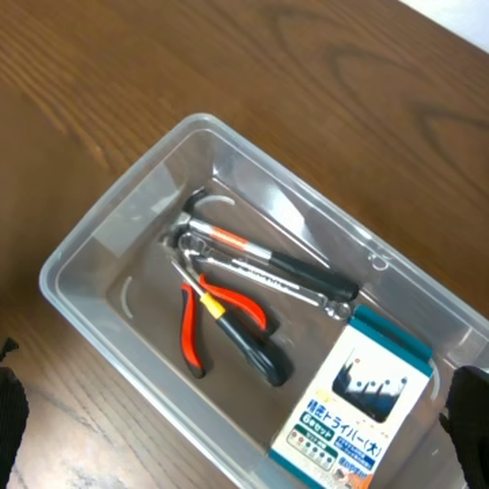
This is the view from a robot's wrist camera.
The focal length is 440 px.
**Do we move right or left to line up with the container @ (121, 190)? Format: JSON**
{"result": "left"}

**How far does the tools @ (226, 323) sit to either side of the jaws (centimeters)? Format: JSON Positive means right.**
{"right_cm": -0.7}

